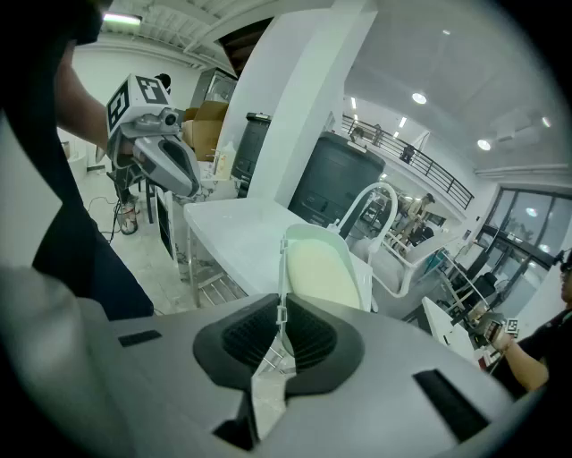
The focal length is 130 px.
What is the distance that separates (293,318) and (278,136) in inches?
31.68

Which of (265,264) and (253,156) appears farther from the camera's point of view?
(253,156)

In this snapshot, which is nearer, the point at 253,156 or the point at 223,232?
the point at 223,232

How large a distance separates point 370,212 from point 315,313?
5.02 meters

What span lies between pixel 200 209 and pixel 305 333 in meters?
0.51

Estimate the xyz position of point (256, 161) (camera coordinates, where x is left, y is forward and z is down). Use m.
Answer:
(0.275, 1.127, -0.593)

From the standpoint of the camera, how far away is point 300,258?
0.13m

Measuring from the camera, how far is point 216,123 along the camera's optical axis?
1.15 m

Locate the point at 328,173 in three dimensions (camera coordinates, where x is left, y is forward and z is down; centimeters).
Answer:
(-29.3, 88.6, -37.4)

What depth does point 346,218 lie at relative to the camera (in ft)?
1.69

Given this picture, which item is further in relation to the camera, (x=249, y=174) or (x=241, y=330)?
(x=249, y=174)

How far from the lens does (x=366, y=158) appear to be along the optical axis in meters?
0.75

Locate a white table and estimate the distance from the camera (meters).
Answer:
(228, 235), 0.423 meters

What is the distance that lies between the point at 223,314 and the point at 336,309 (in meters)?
0.07

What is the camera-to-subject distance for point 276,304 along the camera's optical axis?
0.10m

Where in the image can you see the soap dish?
(322,269)

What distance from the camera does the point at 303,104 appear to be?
0.54 meters

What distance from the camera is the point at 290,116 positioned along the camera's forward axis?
594 millimetres

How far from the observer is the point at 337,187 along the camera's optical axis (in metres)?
0.90
